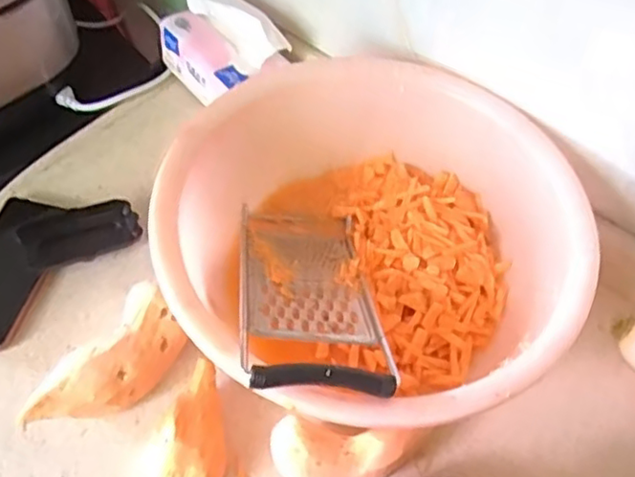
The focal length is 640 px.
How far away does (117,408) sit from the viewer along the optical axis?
53.1 cm

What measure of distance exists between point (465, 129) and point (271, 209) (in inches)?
8.41

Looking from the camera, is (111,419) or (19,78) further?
(19,78)

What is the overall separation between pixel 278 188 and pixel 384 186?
0.113 meters

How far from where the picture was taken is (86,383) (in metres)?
0.511

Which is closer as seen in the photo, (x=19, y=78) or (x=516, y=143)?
(x=516, y=143)

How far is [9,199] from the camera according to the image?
0.669 metres

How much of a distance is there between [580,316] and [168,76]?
1.770ft

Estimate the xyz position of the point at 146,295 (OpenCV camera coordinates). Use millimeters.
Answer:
(-149, 50, 559)

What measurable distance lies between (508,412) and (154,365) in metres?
0.316

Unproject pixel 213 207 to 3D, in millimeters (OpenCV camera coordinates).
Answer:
(-97, -29, 603)

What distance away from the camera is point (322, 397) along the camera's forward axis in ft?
1.438

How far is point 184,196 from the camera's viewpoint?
0.557 metres

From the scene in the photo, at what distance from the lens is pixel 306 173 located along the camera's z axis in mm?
697

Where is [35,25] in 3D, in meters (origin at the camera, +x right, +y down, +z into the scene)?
(-0.307, -0.232, 0.698)

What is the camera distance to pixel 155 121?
757 millimetres

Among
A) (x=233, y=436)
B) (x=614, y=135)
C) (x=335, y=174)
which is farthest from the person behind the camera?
(x=335, y=174)

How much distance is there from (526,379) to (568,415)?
0.521 feet

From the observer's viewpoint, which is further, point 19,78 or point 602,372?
point 19,78

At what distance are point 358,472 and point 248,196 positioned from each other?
0.288 meters

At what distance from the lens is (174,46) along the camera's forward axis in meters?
0.737

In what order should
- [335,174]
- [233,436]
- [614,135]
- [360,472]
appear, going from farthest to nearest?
[335,174]
[614,135]
[233,436]
[360,472]

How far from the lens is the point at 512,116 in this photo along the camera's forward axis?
1.947 feet
